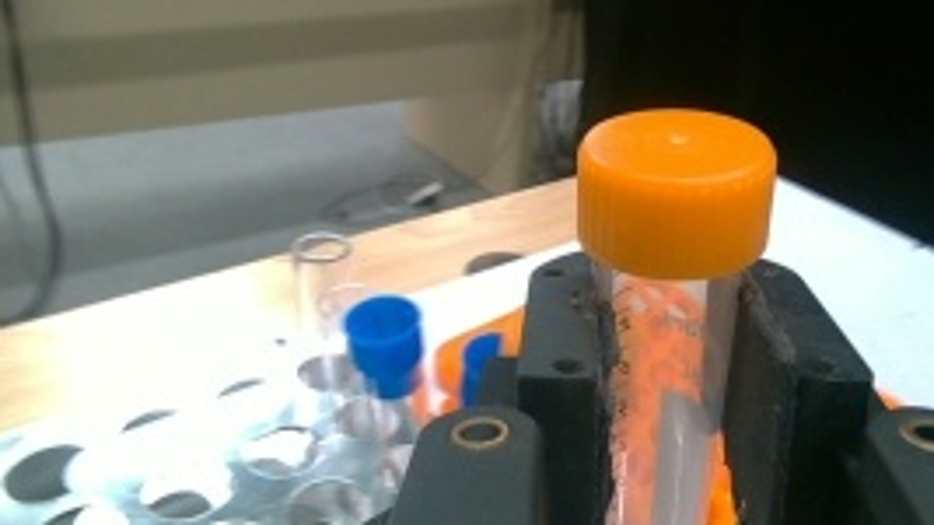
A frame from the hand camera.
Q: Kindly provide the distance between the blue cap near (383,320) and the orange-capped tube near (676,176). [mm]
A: I get 97 millimetres.
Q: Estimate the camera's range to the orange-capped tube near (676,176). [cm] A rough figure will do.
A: Looks like 8 centimetres.
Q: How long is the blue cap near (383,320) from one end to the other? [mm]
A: 22 millimetres.
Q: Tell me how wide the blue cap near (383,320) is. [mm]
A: roughly 14 millimetres
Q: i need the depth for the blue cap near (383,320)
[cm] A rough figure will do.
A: Somewhere near 16 centimetres.
